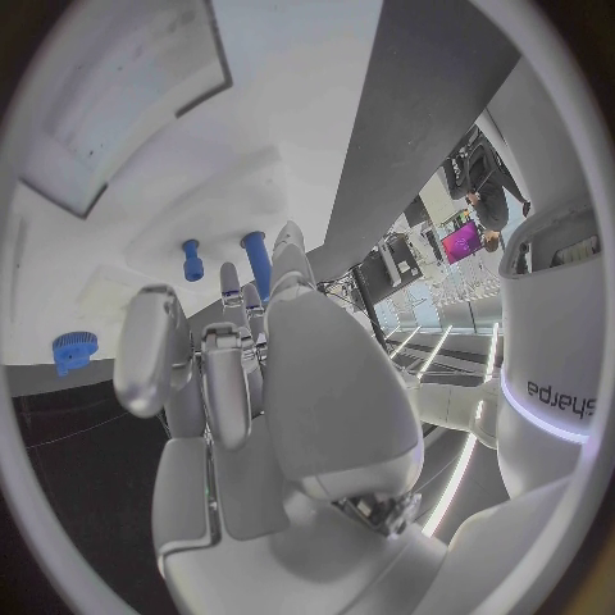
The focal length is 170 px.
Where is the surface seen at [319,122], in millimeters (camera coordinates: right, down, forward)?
(10, -78, 71)

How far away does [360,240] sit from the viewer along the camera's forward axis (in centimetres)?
31.5

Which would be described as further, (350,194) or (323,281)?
(323,281)

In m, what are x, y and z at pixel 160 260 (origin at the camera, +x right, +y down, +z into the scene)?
(-0.098, -0.026, 0.096)

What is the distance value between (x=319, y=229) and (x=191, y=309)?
190 mm

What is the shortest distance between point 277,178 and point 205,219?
4.9 centimetres

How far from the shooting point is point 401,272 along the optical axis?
117.4 centimetres

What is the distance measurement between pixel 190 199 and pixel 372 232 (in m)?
0.307

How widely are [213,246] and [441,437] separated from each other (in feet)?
10.972

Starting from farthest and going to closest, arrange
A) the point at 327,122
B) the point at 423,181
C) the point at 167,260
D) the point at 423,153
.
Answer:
the point at 423,181, the point at 423,153, the point at 167,260, the point at 327,122

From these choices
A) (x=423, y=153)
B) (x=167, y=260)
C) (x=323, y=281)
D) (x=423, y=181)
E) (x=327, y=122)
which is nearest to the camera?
(x=327, y=122)

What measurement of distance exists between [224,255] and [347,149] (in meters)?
0.118

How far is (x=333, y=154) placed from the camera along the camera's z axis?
0.321 ft

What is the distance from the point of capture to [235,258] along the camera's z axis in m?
0.152

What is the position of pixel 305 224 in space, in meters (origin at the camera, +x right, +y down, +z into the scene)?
(0.004, -0.067, 0.169)

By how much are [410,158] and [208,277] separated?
0.228 m

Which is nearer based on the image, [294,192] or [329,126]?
[329,126]

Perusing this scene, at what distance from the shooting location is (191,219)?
85mm

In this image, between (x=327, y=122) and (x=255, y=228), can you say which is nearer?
(x=327, y=122)

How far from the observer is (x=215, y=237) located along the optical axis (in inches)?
4.41

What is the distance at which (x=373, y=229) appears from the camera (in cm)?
29.3

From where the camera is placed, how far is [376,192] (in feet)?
0.571

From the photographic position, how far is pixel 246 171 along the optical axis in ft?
0.259
